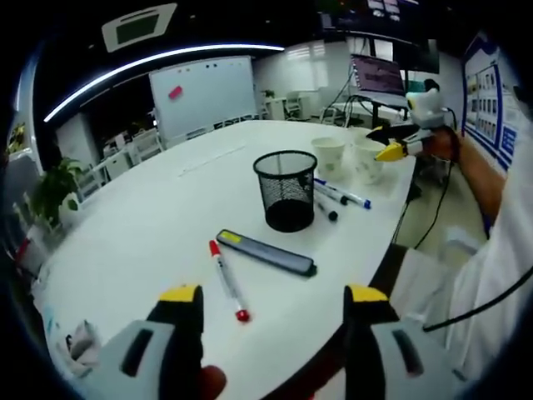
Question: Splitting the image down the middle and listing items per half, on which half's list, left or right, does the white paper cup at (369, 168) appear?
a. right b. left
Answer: a

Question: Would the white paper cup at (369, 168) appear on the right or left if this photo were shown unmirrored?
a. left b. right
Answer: b

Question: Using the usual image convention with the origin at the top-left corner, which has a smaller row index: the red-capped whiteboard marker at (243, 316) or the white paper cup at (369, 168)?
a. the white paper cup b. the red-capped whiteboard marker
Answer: a

